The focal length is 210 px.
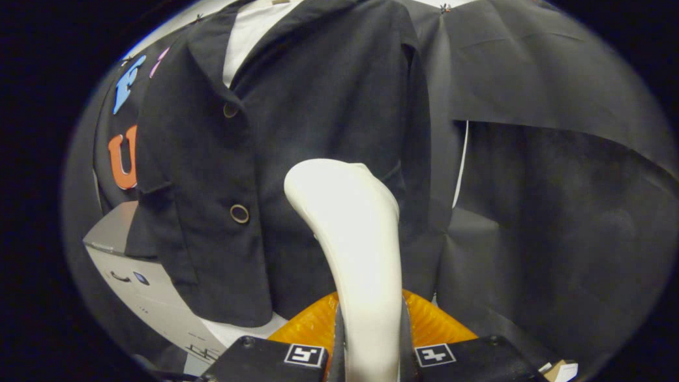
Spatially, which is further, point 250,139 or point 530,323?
point 530,323

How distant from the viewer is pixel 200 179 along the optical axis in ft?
0.605

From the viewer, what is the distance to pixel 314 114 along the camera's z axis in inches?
7.72

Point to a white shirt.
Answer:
[249, 29]

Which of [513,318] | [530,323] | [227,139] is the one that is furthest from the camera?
[513,318]

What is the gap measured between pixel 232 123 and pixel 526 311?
35.48 inches

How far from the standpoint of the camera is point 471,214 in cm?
65.8

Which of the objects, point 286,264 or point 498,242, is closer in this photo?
point 286,264

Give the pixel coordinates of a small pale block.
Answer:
(562, 371)

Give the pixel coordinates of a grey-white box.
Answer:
(141, 277)

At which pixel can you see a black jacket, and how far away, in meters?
(304,140), 0.199 meters

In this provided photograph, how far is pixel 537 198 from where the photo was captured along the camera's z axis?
1.217 ft

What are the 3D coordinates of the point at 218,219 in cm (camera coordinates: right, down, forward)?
(-12.9, 3.0, 19.2)

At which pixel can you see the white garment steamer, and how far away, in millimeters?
[353, 244], 116 millimeters

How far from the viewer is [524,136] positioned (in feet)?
1.271

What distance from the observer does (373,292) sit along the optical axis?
10.1 centimetres

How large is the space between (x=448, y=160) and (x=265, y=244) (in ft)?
2.316

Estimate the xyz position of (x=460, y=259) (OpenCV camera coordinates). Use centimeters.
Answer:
(44.5, 29.4, 65.3)

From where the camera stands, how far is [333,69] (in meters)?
0.186

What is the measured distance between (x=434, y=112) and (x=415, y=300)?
78.4 centimetres

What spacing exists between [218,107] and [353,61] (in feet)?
0.500

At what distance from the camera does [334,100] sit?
0.642 ft
